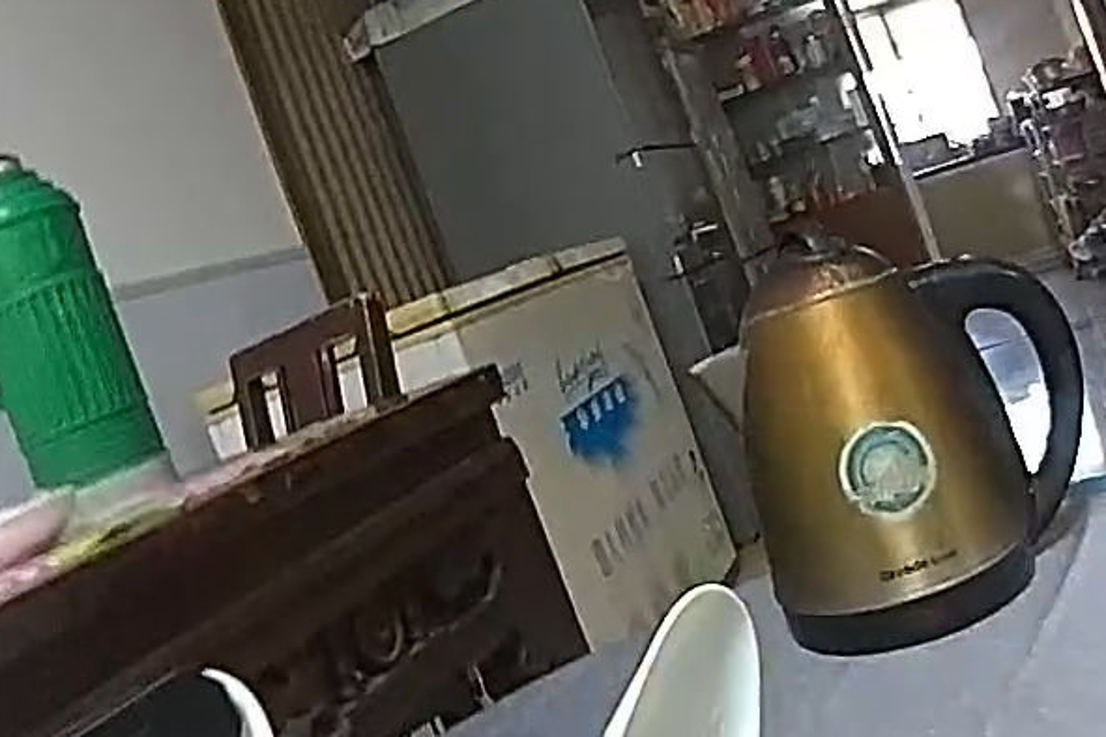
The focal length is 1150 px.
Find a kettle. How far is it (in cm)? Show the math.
Pixel: (902, 511)
Edges: (913, 272), (913, 642)
Span in pixels = 642 - 272 = 370 px
Real span: about 20.6 cm
Depth = focal length * real span / span in pixels = 1150 * 20.6 / 370 = 64.0 cm
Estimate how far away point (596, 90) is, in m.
2.93
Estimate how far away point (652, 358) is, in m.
2.72
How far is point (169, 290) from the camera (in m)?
2.19
